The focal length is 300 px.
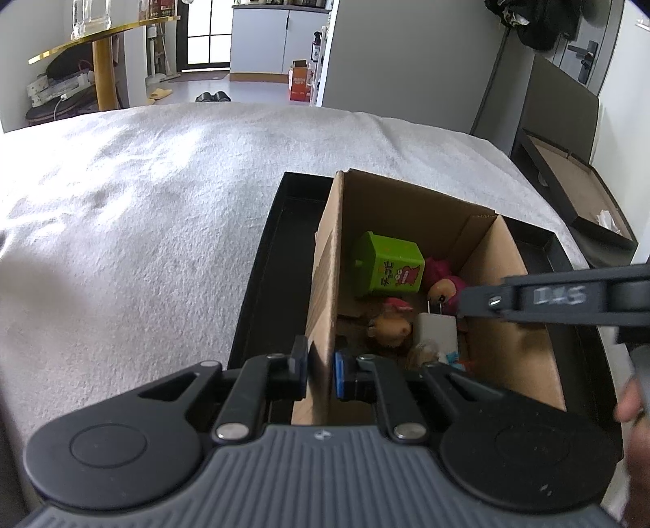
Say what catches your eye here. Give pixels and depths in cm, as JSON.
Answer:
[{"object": "white blanket", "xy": [142, 223], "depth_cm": 30.6}, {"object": "black tray", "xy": [264, 276], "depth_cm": 27.4}, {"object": "green box", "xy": [388, 270], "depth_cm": 23.7}, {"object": "white charger", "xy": [437, 331], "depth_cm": 23.1}, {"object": "cardboard box", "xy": [325, 293], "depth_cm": 15.6}]

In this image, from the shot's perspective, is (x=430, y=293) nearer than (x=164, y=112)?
Yes

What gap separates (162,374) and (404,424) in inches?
7.98

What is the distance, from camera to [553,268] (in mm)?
358

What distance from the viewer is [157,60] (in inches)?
86.93

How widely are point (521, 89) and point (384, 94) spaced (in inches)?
29.67

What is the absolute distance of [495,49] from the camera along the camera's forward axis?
1130 millimetres

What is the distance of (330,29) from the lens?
1191 mm

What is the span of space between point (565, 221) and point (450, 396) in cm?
70.7

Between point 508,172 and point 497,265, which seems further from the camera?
point 508,172

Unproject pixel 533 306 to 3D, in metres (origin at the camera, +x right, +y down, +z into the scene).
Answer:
(0.115, 0.019, 0.134)

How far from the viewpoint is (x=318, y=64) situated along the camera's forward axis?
149.4 cm

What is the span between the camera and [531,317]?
0.436 ft

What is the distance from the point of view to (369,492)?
4.2 cm

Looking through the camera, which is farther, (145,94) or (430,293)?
(145,94)

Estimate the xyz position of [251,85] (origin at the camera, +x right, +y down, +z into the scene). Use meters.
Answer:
(-0.595, -1.597, 2.208)

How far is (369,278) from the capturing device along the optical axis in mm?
239

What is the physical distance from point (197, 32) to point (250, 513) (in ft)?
11.663
